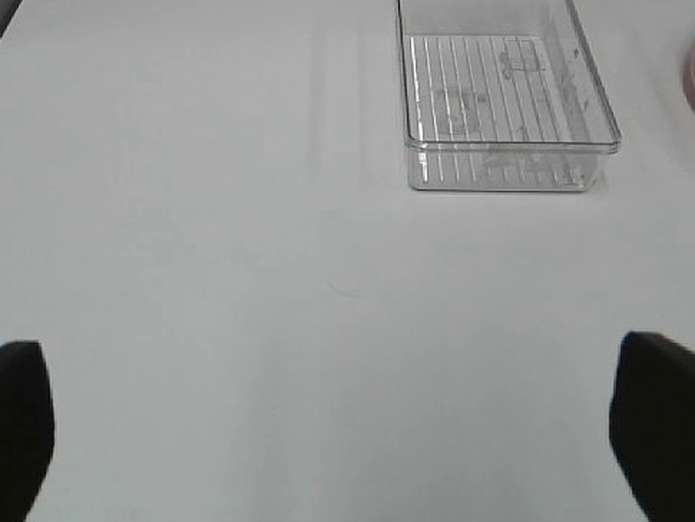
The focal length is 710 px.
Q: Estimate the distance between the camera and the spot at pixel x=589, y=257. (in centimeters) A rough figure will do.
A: roughly 45 centimetres
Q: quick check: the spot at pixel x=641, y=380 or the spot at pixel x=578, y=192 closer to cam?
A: the spot at pixel x=641, y=380
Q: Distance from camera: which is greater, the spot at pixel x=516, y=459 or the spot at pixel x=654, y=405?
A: the spot at pixel x=516, y=459
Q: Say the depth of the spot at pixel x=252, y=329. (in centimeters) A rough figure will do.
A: roughly 41 centimetres
